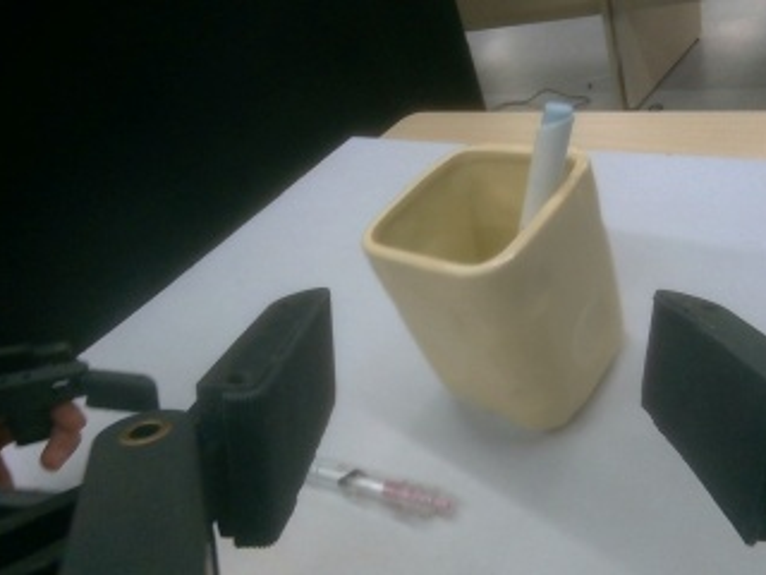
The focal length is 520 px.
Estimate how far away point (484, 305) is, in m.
0.193
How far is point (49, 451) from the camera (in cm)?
28.9
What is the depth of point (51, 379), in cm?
28.0
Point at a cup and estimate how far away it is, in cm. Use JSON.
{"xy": [503, 293], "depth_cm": 18.9}
